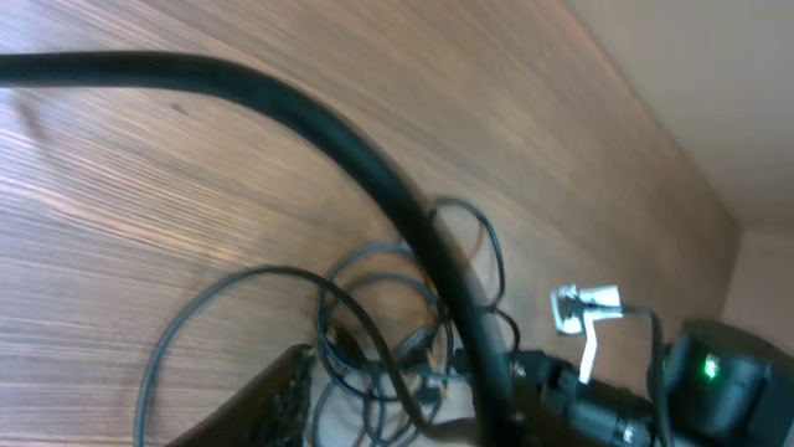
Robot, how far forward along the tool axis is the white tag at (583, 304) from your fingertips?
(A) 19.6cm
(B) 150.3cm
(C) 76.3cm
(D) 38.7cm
(A)
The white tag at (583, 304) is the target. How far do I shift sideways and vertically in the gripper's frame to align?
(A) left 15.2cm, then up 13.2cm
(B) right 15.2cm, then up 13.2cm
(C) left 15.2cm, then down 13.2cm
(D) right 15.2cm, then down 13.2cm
(D)
